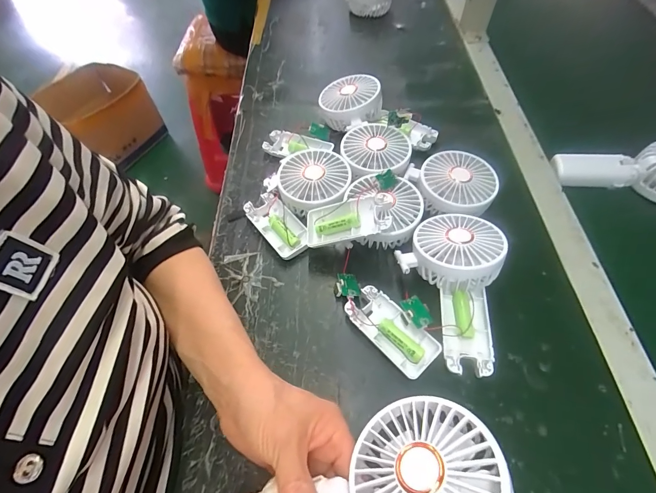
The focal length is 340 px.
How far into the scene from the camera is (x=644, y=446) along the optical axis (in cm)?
28.6

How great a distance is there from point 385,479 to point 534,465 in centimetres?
16.8

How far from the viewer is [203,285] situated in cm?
30.9

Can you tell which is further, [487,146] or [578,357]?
[487,146]

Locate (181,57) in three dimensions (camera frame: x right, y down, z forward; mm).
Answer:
(-444, -572, 1043)

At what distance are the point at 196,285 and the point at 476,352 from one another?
0.267 metres

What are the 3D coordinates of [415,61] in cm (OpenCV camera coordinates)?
(15.7, -33.2, 61.8)

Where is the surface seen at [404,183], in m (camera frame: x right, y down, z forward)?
(0.087, -0.072, 0.391)

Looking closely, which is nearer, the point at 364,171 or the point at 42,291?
the point at 42,291

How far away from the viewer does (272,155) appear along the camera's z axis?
1.581 ft

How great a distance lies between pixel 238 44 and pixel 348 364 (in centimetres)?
88.5

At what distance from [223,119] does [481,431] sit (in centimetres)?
153.7

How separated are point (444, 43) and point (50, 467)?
29.89 inches

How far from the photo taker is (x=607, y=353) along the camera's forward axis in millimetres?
324

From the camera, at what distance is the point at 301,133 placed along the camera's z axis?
1.593ft

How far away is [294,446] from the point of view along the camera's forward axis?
0.208m

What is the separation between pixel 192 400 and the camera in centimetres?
31.1

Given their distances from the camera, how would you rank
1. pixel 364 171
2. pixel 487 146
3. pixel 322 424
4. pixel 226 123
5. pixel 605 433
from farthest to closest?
pixel 226 123 > pixel 487 146 > pixel 364 171 > pixel 605 433 > pixel 322 424

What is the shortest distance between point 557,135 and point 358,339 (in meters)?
0.845

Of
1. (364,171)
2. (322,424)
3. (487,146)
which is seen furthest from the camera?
(487,146)

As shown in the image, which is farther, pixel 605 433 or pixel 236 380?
pixel 605 433

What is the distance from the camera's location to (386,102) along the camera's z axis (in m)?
0.561

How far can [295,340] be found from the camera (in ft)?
1.115
